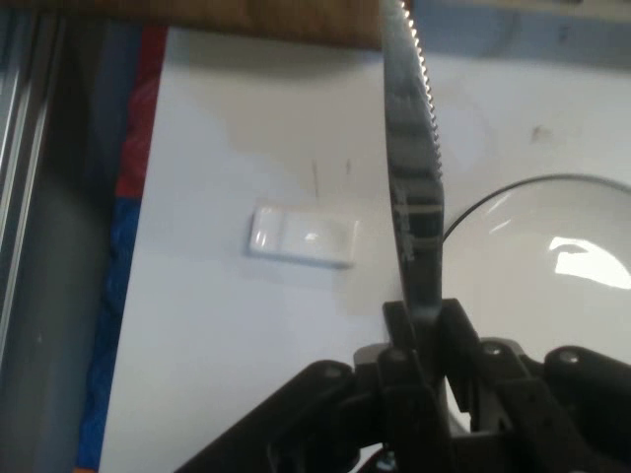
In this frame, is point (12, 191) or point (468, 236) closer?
point (468, 236)

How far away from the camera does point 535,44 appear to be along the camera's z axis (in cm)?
42.5

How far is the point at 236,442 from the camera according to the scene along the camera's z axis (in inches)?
4.28

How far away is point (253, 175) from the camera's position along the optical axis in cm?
43.3

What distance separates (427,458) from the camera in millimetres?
97

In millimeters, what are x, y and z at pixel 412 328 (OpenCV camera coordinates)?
(27, 26, 168)

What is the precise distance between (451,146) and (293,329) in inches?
6.68

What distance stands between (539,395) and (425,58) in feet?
1.182

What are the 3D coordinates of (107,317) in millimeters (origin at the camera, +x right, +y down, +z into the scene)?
(-231, 91, 665)

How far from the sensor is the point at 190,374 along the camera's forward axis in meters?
0.416

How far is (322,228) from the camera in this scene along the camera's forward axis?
0.409m

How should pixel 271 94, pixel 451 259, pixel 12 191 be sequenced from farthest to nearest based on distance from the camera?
pixel 12 191
pixel 271 94
pixel 451 259

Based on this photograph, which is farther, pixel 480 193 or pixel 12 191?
pixel 12 191

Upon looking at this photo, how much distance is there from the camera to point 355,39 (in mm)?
425

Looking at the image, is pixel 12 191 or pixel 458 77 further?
pixel 12 191

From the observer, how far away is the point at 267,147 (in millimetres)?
436

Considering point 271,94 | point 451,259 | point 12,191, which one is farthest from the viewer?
point 12,191

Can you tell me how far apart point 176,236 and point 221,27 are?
0.157 meters

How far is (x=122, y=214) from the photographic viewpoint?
0.677 metres

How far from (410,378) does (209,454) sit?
0.147 feet

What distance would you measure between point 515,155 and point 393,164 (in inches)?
11.38

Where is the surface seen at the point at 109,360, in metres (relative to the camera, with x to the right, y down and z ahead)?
(-0.222, 0.134, 0.647)

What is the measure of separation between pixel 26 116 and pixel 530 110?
1.345ft
